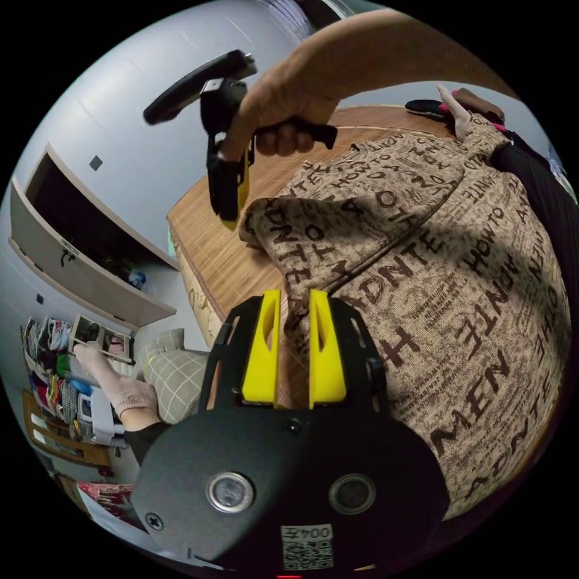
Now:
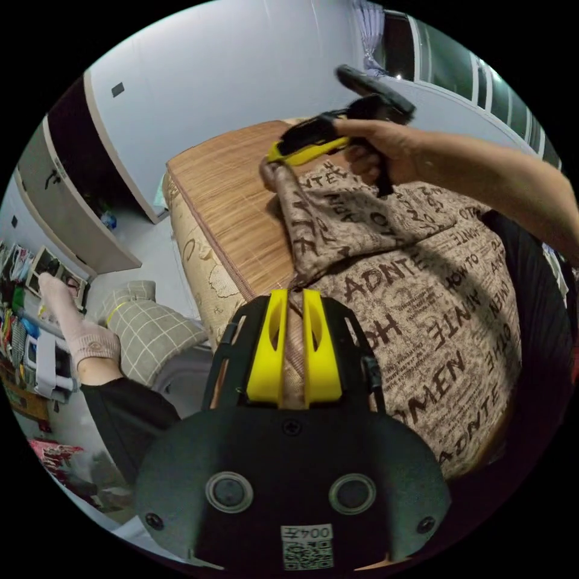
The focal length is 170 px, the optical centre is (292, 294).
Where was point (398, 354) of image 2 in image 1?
[417, 378]
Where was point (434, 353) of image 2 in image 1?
[467, 364]
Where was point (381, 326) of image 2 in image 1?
[390, 345]
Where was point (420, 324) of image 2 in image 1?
[444, 329]
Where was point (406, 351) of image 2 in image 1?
[428, 371]
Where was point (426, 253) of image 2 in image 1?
[438, 226]
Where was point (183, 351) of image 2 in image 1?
hidden
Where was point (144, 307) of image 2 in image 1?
[170, 357]
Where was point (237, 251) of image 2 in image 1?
[225, 294]
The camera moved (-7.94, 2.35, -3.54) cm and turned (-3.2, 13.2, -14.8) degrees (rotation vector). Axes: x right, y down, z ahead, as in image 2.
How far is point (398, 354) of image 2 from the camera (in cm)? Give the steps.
In image 1: (417, 378)
Lens distortion: too large to triangulate
Depth ≈ 20.4 cm
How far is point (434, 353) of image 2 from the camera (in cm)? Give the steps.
In image 1: (467, 364)
Lens distortion: too large to triangulate
Depth ≈ 19.9 cm
